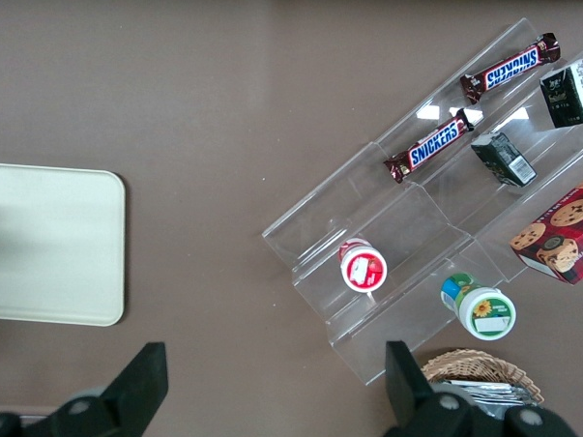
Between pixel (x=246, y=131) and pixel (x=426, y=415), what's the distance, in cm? They're about 54.4 cm apart.
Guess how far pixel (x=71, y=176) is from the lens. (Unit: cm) Around 62.2 cm.
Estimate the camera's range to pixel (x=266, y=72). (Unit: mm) I'd estimate 581 mm.
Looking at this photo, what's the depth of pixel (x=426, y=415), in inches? Estimated at 3.7 in.
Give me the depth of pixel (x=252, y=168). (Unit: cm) Maybe 60.3 cm.
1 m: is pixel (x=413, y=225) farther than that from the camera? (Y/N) N
